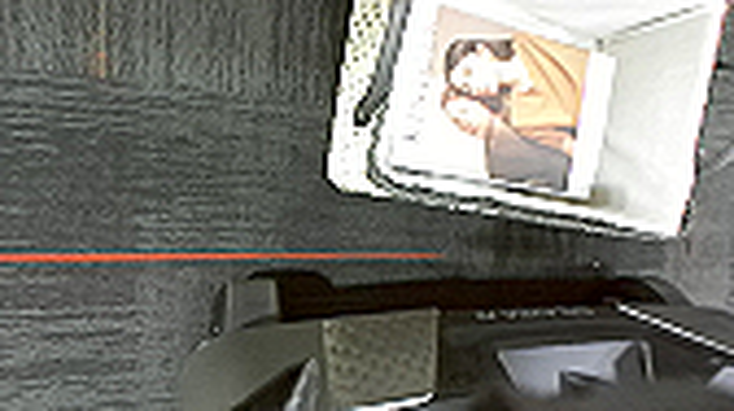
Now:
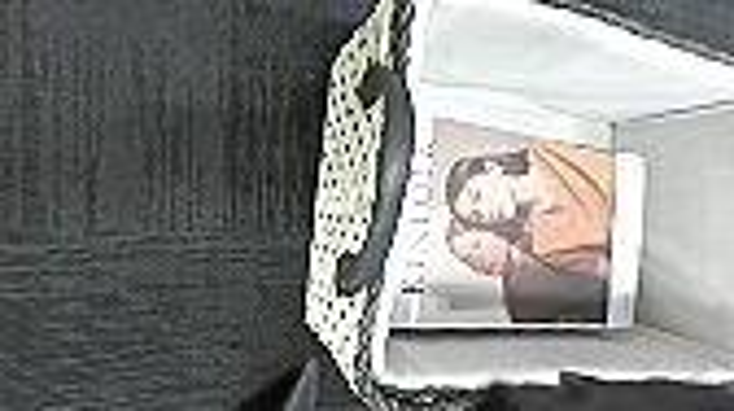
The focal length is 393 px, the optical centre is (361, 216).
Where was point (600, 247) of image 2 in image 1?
[567, 128]
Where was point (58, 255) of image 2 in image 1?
[146, 101]
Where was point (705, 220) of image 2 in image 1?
[658, 113]
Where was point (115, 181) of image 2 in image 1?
[187, 47]
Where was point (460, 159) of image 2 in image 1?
[458, 40]
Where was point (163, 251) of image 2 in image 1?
[222, 107]
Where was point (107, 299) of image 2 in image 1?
[179, 139]
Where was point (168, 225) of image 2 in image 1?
[225, 87]
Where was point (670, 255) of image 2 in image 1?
[629, 145]
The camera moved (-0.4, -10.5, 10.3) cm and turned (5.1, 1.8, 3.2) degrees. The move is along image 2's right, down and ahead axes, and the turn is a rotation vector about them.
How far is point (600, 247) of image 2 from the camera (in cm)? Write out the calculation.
Match in image 1: (567, 128)
Lens distortion: small
With the camera's turn undone = (567, 128) rotated by (-5.1, -1.8, -3.2) degrees = (544, 155)
Parallax in y = 155 − 247 = -92 px
Pixels from centre = 155 − 216 = -61 px
Depth = (focal length × move down − pixels from centre × move ahead) ÷ parallax = (393 × (-10.5) − (-61) × 10.3) ÷ (-92) = (-4126.5 − (-628.3)) ÷ (-92) = -3498.2 ÷ (-92) = 38.0 cm
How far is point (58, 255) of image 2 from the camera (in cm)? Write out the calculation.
Match in image 1: (146, 101)
Lens distortion: small
With the camera's turn undone = (146, 101) rotated by (-5.1, -1.8, -3.2) degrees = (129, 149)
Parallax in y = 149 − 255 = -106 px
Pixels from centre = 149 − 216 = -67 px
Depth = (focal length × move down − pixels from centre × move ahead) ÷ parallax = (393 × (-10.5) − (-67) × 10.3) ÷ (-106) = (-4126.5 − (-690.1)) ÷ (-106) = -3436.4 ÷ (-106) = 32.4 cm
